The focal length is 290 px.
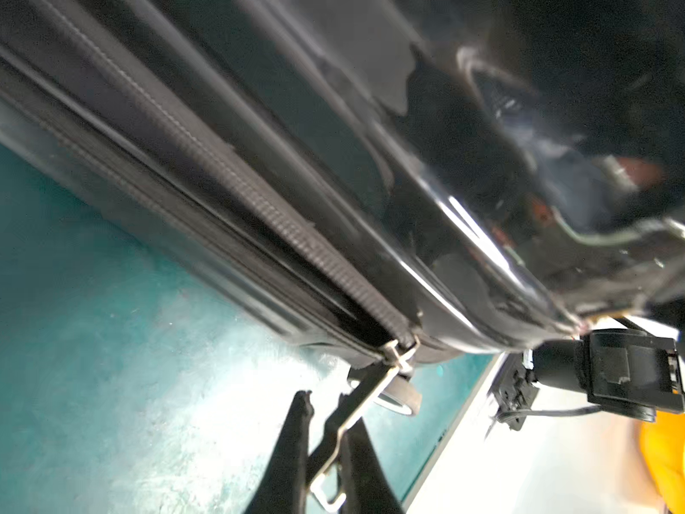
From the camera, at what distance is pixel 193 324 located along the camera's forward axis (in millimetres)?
204

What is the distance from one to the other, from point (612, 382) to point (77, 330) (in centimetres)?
51.4

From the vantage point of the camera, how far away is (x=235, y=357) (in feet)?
0.712

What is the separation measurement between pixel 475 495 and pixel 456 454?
0.055 meters

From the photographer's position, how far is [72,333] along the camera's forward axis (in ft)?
0.542

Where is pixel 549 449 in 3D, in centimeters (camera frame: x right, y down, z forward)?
(30.4, 26.6, 44.9)

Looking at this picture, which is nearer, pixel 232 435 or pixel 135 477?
pixel 135 477

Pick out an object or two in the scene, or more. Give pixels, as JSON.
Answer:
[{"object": "slider", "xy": [402, 350]}, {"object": "black zipper track", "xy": [272, 213]}]

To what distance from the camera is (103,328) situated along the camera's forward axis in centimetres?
17.4

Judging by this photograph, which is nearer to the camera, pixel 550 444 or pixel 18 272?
pixel 18 272

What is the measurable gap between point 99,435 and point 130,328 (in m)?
0.060

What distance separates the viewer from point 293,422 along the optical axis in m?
0.078

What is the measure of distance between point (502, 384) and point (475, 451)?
88 mm

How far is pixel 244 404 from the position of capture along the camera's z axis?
0.217 metres

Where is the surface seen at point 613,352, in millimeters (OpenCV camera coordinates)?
(315, 104, 359)

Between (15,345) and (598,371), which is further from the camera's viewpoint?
(598,371)

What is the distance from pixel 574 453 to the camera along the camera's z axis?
488 mm

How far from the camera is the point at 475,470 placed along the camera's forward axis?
35.3 cm
